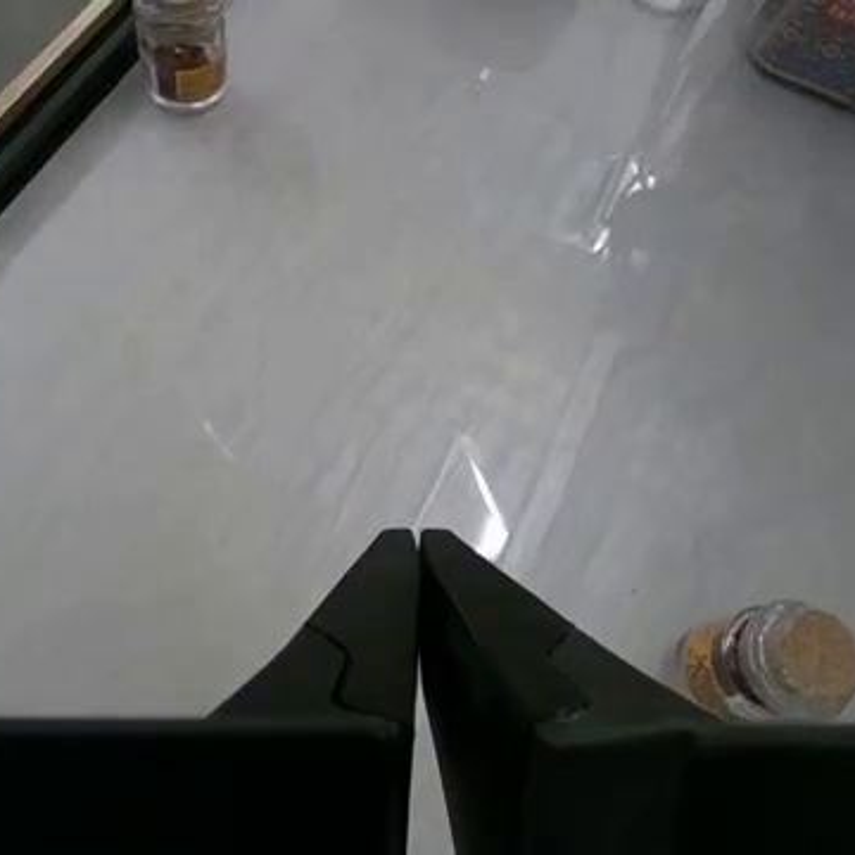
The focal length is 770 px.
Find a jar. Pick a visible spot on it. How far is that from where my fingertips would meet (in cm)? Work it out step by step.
Where the fingertips would meet: at (423, 568), depth: about 11.0 cm
Jar: at (195, 84), depth: about 37.3 cm
Ahead = object depth - fingertip depth = 37.3 - 11.0 = 26.3 cm
Right of the fingertips: about -8.6 cm
Down from the fingertips: about -18.9 cm
Distance = sqrt(ahead^2 + right^2 + down^2) = sqrt(26.3^2 + (-8.6)^2 + (-18.9)^2) = 33.5 cm
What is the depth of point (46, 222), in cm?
35.1
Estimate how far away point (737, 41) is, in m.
0.45
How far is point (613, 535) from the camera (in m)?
0.32
